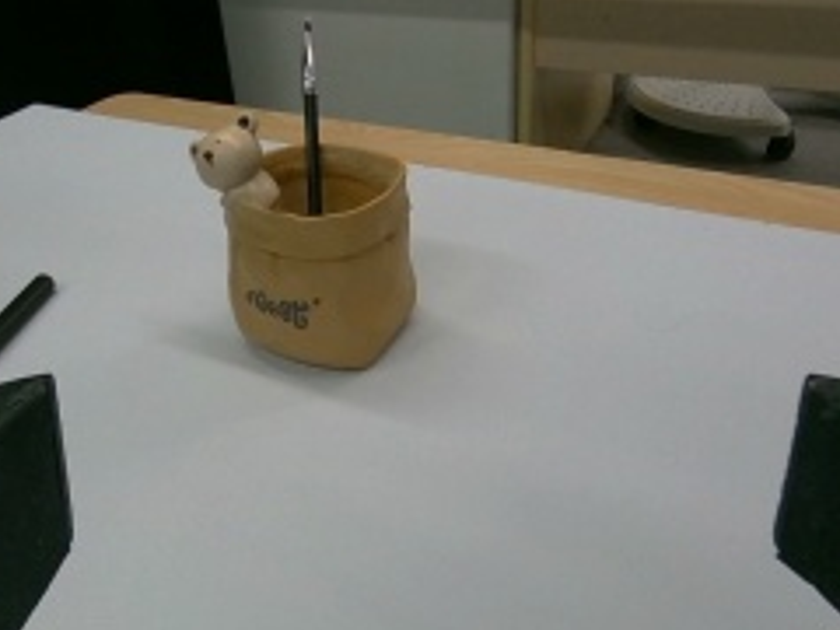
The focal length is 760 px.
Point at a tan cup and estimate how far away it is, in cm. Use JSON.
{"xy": [320, 267], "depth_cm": 30.1}
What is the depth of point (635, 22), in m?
1.369
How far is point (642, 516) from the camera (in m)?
0.255
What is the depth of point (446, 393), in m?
0.316
